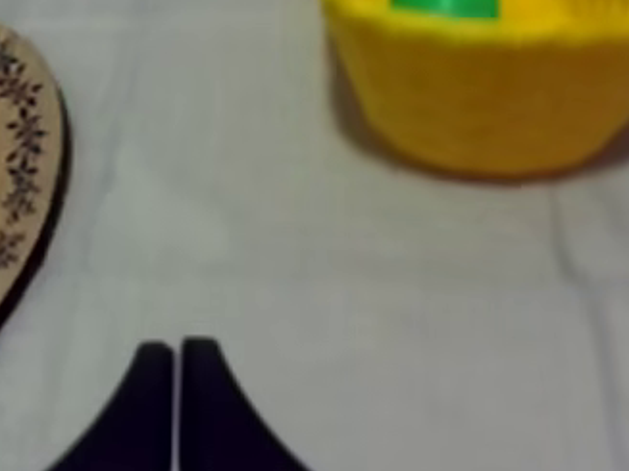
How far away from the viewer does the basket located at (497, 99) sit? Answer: I'd say 302 millimetres.
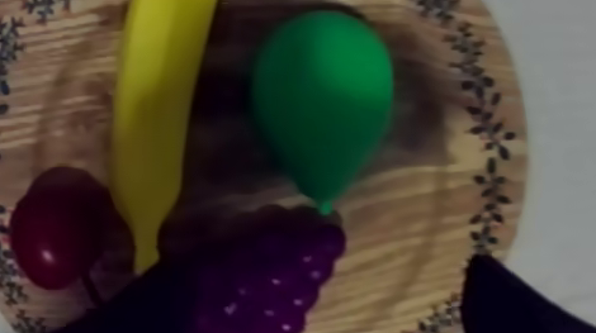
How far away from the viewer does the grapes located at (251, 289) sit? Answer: I'd say 218 millimetres.
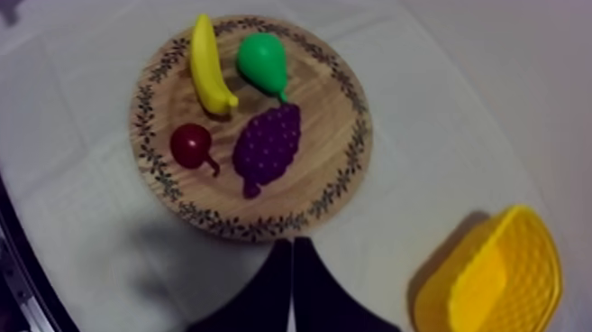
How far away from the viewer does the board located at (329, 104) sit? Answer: I'd say 473 millimetres.
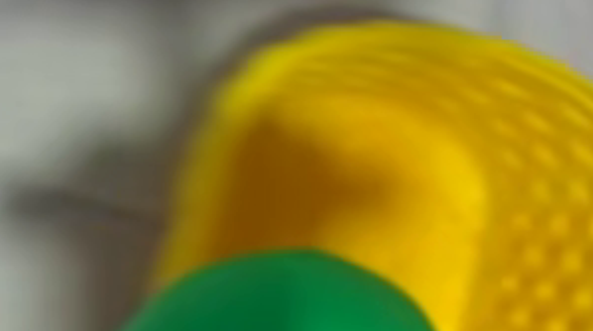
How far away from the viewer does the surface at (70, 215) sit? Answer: I'd say 325 millimetres.
